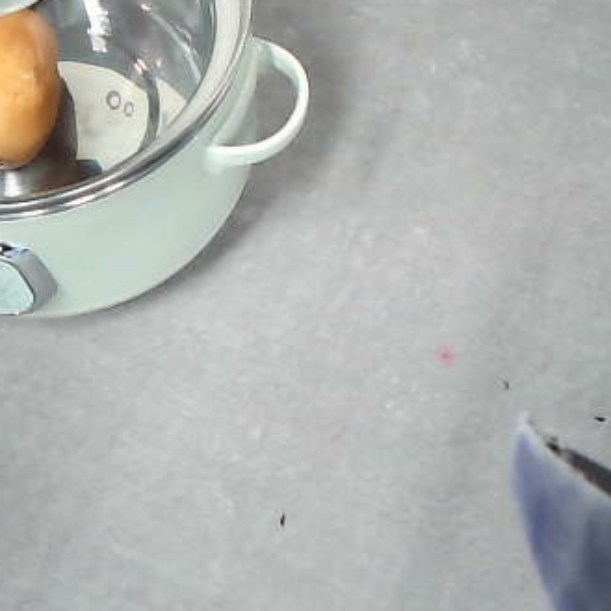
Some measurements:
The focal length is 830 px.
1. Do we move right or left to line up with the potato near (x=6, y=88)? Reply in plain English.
With respect to the fingers, the potato near (x=6, y=88) is located on the left.
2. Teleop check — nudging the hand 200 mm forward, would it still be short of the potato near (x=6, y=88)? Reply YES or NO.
YES.
